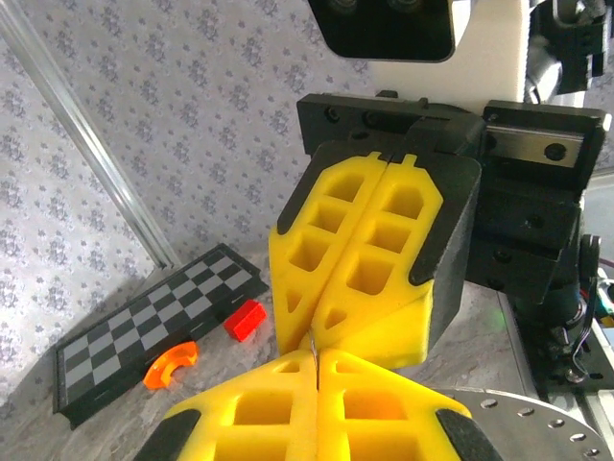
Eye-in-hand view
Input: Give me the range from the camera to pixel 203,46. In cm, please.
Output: The camera is 66.4 cm from pixel 203,46.
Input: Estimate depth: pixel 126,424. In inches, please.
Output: 20.1 in from the camera.
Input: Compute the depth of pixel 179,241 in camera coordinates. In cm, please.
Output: That's 93.4 cm.
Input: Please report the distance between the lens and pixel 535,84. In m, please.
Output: I'd say 0.172 m.
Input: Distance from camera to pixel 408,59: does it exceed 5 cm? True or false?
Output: True.
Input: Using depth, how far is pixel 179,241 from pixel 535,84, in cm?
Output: About 88.0 cm apart.
